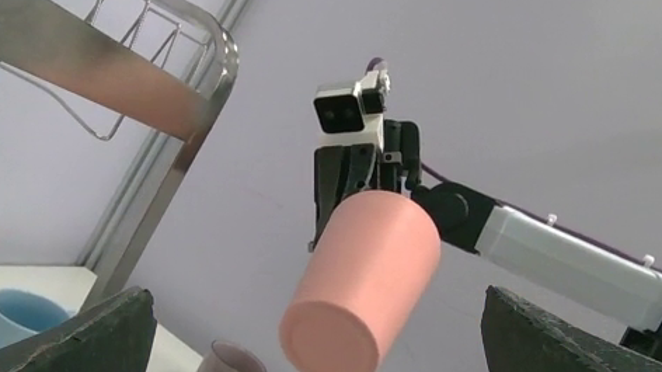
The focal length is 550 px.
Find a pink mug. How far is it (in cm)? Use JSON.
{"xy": [376, 257], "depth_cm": 33.2}
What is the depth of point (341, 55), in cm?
93.1
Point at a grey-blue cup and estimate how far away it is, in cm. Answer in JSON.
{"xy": [4, 309], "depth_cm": 58.0}
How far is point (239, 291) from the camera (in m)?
0.963
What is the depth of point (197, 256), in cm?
99.1
